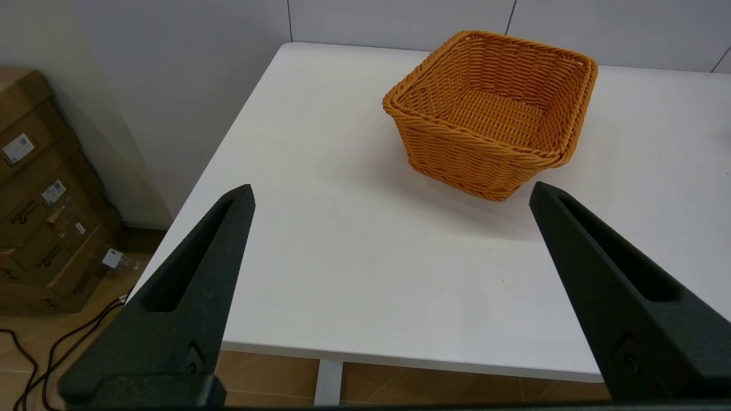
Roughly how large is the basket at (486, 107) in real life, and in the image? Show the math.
True size ≈ 19.2 cm
Edge pixels: (395, 86), (577, 139)
Size in the image = sqrt((577 - 395)^2 + (139 - 86)^2) = 190 px
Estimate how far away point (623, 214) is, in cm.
40.8
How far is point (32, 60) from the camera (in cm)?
77.2
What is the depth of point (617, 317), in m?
0.079
